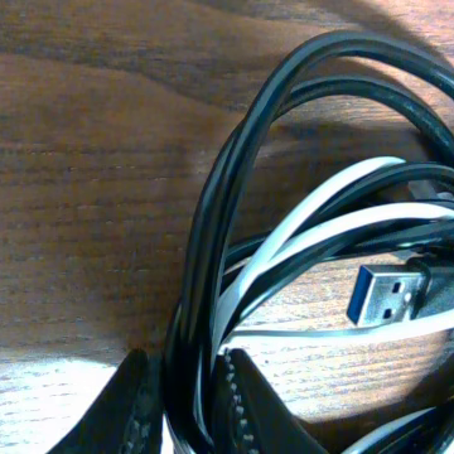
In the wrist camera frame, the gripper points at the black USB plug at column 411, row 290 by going up.
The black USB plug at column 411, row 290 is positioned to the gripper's right.
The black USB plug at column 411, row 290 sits 8.4 centimetres from the camera.
